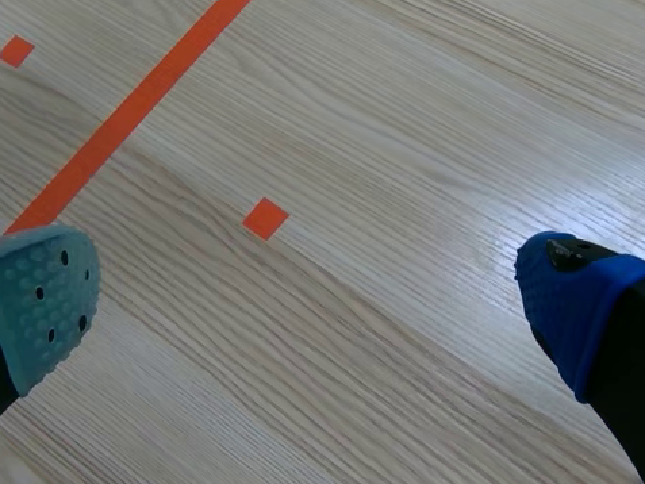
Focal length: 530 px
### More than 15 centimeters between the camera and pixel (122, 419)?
yes

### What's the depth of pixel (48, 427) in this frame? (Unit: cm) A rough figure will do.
Its depth is about 28 centimeters.

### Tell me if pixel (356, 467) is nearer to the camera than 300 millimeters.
yes

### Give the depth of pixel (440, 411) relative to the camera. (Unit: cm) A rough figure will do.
That's 26 centimeters.

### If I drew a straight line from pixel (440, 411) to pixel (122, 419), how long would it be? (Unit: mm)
Roughly 164 millimeters.

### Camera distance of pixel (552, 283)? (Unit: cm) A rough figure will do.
10 centimeters from the camera.

